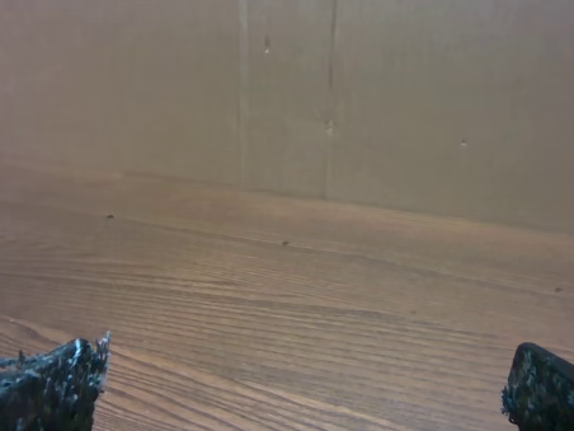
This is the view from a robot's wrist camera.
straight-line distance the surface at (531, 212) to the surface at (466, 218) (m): 0.084
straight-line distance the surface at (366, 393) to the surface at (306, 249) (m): 0.221
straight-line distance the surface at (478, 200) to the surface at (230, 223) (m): 0.348
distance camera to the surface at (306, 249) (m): 0.509
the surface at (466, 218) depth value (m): 0.577
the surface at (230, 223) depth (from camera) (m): 0.578
